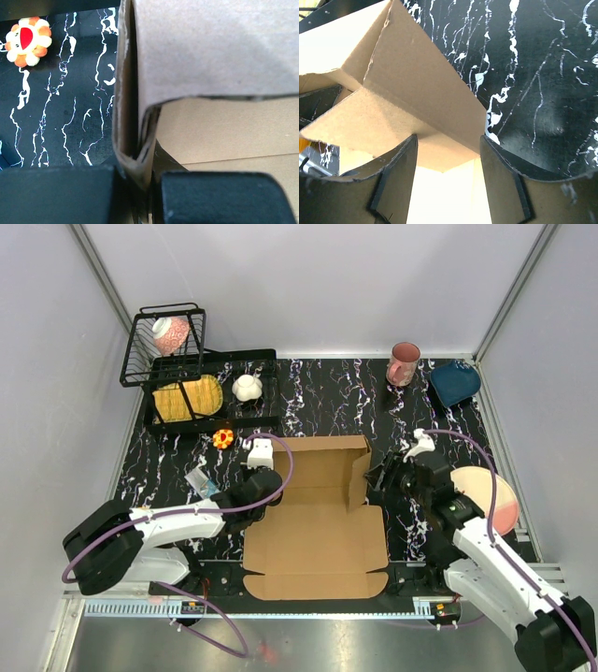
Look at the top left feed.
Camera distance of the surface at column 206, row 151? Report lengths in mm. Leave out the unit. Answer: 193
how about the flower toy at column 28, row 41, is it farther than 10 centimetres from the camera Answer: yes
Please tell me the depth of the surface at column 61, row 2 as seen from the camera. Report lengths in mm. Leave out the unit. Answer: 228
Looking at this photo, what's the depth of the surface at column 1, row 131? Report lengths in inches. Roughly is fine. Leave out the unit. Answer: 9
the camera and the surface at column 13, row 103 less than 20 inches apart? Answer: yes
